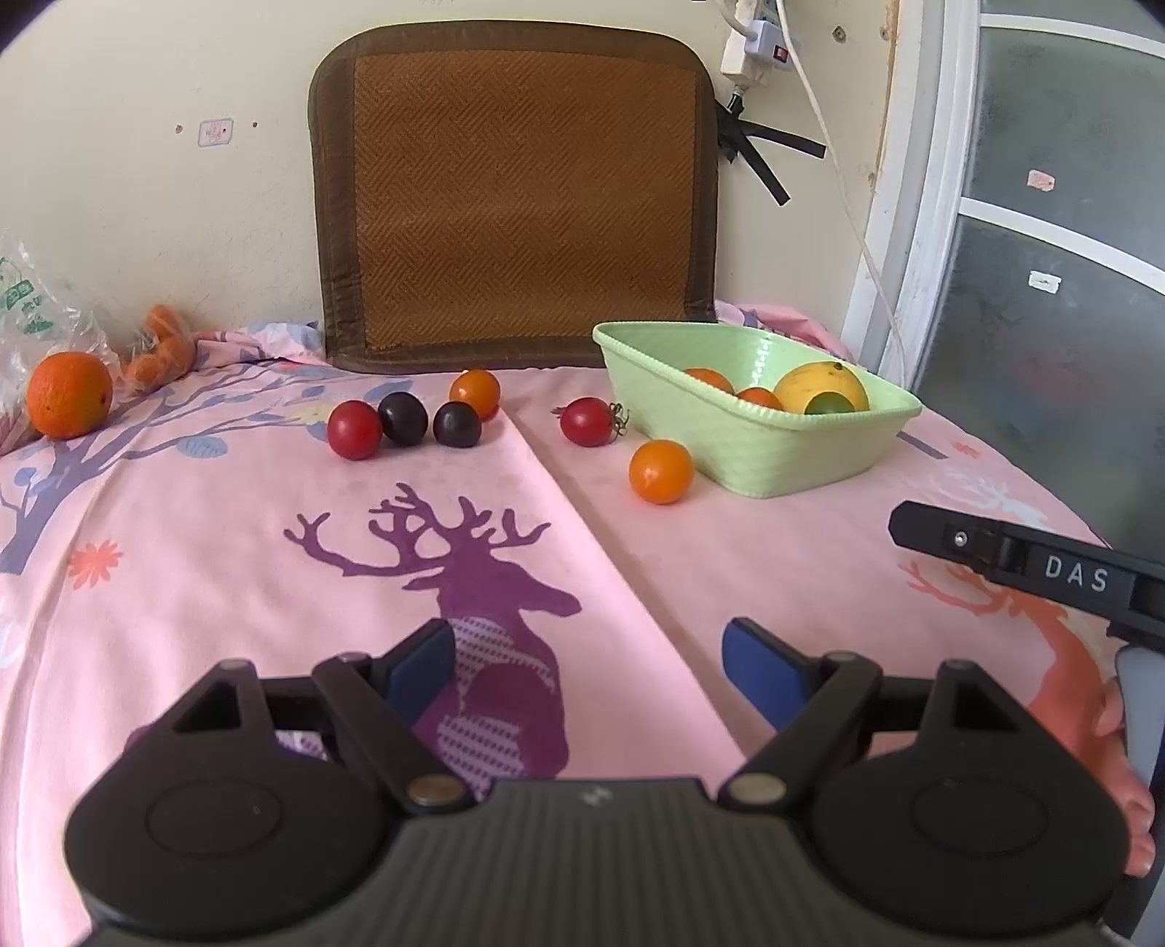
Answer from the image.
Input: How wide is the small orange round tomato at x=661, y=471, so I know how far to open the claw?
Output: 3.0 cm
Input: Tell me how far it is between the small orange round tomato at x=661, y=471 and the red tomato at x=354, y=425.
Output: 15.0 cm
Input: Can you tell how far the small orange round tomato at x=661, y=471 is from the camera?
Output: 24.5 cm
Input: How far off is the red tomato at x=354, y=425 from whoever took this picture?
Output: 24.7 cm
